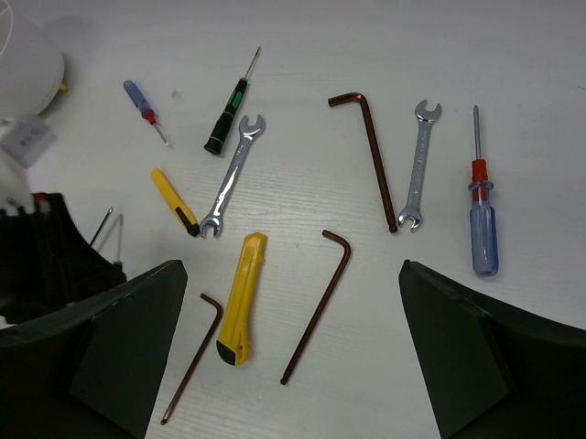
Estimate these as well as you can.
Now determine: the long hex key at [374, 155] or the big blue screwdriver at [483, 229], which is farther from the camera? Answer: long hex key
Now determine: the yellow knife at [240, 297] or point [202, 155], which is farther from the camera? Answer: point [202, 155]
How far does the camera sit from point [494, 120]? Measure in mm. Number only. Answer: 335
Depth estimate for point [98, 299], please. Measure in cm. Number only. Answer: 10.1
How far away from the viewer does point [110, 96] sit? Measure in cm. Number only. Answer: 48.4
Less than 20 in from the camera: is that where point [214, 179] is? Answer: Yep
